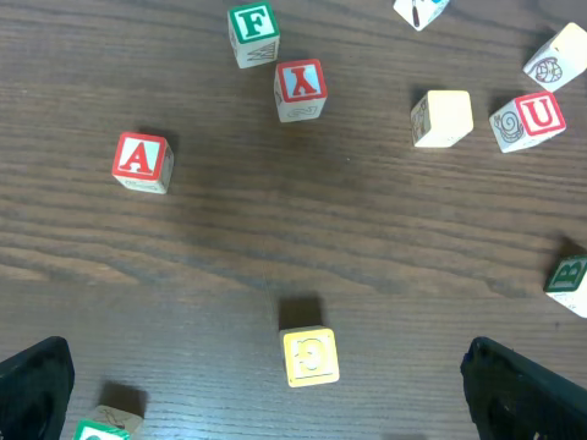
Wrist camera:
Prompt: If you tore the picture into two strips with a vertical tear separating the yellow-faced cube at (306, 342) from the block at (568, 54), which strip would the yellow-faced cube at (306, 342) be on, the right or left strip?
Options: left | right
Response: left

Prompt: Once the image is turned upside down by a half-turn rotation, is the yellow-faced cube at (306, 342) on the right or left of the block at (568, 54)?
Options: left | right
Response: right

